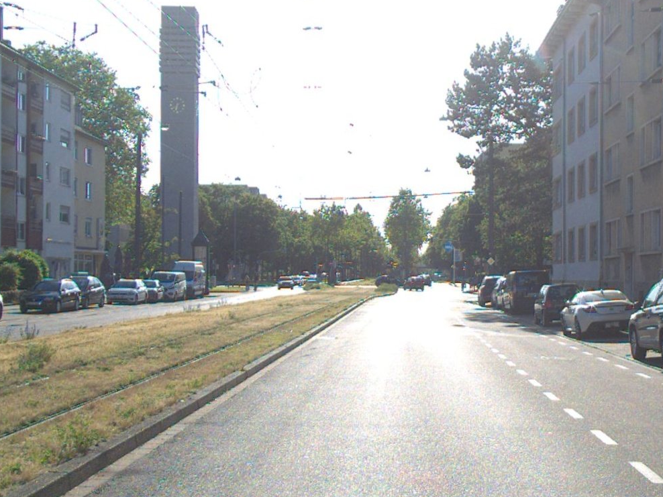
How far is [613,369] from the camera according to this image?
20.6 metres

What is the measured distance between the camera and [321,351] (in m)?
25.0

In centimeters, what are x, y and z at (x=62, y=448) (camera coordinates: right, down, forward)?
(-233, 166, 963)

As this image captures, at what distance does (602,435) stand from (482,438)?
1.33 meters

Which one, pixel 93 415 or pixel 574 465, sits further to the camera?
pixel 93 415

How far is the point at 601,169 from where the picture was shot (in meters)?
49.3

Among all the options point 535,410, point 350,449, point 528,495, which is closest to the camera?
point 528,495

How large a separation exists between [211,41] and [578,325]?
518 inches

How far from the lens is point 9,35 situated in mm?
25639

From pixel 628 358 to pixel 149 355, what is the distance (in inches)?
414

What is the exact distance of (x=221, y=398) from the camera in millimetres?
14602

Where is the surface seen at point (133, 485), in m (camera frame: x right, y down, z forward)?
(-1.57, 1.80, 8.78)

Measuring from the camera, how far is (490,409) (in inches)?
548

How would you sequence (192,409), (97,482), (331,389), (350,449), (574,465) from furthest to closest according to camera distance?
1. (331,389)
2. (192,409)
3. (350,449)
4. (574,465)
5. (97,482)

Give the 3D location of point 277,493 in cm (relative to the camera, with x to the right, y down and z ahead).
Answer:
(-40, 176, 820)

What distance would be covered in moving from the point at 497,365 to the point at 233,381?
679 centimetres

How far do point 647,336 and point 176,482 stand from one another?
1496 cm

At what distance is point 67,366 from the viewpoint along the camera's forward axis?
1815 cm

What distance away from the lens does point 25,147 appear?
76975mm

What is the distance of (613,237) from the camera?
154 ft

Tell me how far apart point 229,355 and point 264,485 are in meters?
12.3

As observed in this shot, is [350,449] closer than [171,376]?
Yes

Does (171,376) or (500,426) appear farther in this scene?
(171,376)
